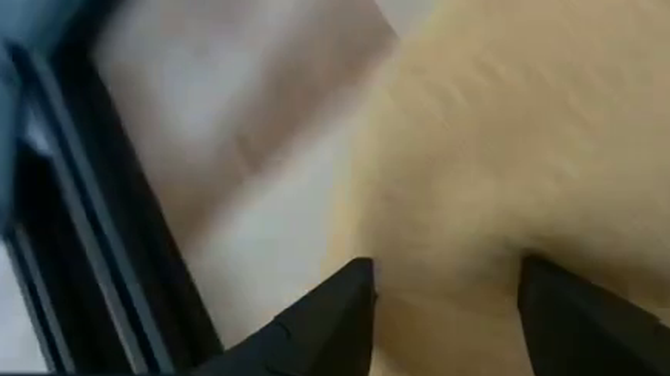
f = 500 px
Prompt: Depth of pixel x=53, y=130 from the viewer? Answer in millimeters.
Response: 204 mm

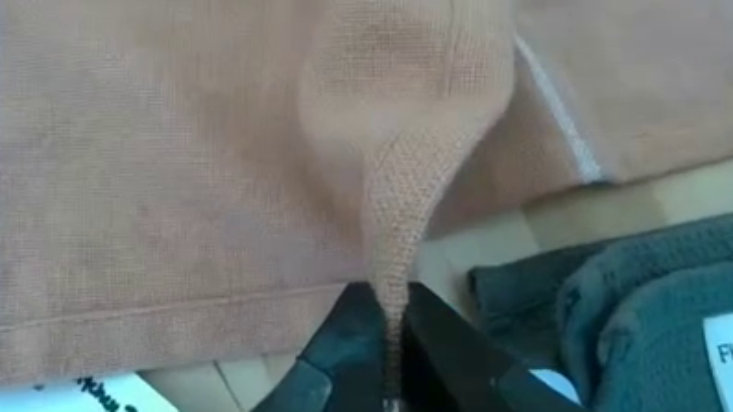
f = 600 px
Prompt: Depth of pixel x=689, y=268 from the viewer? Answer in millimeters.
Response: 161 mm

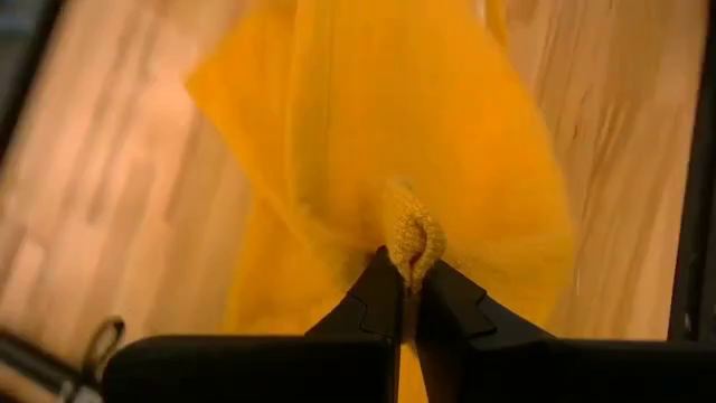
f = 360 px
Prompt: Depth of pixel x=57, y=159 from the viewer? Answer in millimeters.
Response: 444 mm

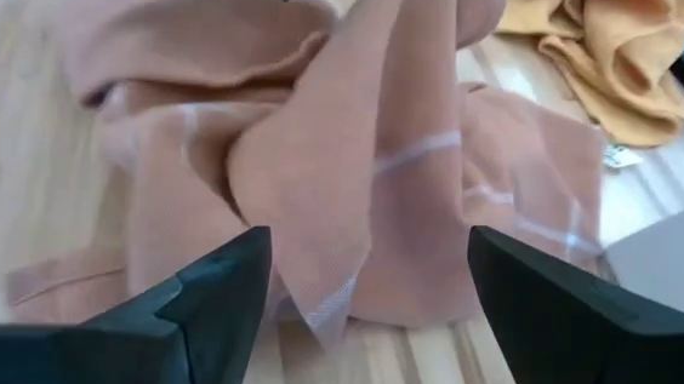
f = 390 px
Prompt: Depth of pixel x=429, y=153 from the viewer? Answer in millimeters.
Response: 186 mm

